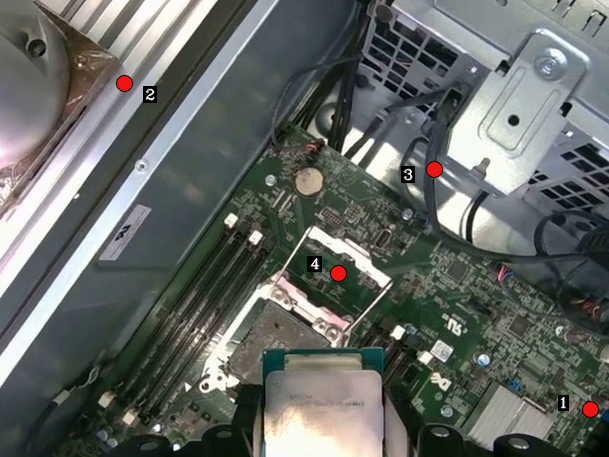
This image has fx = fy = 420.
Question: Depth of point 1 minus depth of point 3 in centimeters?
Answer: 4.5 centimeters

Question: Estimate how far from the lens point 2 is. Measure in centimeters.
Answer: 33.2 centimeters

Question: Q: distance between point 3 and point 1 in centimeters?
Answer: 20.8 centimeters

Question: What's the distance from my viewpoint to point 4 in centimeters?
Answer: 29.4 centimeters

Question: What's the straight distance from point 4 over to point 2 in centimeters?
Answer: 22.8 centimeters

